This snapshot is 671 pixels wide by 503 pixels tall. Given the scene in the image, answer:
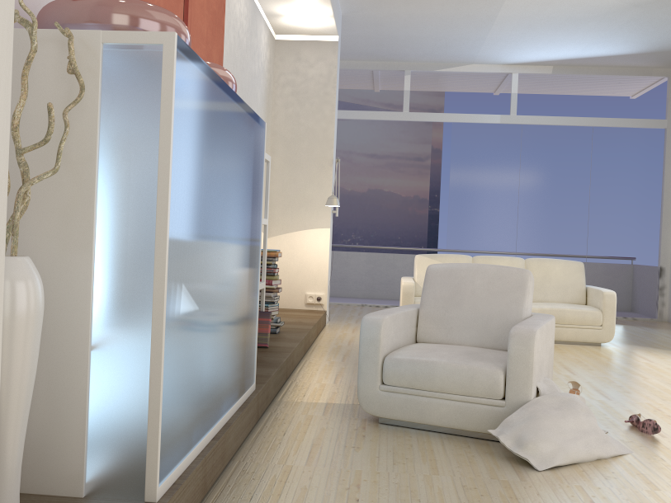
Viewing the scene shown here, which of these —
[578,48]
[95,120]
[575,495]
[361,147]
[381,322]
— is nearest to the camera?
[95,120]

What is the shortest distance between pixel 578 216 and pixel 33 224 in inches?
373

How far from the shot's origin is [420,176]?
17.5 metres

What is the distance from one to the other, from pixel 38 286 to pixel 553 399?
2543 mm

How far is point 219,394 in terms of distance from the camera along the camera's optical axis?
2964 mm

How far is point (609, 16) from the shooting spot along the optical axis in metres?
8.21

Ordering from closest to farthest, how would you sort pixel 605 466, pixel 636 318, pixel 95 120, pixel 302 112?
pixel 95 120 → pixel 605 466 → pixel 302 112 → pixel 636 318

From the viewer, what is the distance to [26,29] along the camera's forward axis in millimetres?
2005

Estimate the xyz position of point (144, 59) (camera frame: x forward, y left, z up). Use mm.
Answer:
(2154, 567, 568)

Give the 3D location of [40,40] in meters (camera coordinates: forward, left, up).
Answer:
(2.17, 0.88, 0.63)

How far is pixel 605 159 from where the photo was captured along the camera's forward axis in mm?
10520

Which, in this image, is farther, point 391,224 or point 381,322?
point 391,224

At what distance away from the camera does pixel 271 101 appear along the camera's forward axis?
8.10m

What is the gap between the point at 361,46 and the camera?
987cm

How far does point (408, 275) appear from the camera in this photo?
11827 mm

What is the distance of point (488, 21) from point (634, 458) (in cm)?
629

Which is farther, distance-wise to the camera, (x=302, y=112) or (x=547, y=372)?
(x=302, y=112)

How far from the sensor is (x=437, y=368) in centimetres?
373

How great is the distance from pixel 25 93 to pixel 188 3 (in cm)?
275

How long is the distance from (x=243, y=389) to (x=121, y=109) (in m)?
1.72

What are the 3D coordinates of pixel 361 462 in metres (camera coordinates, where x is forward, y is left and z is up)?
(3.20, -0.11, -0.92)

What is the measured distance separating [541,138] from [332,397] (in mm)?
7245
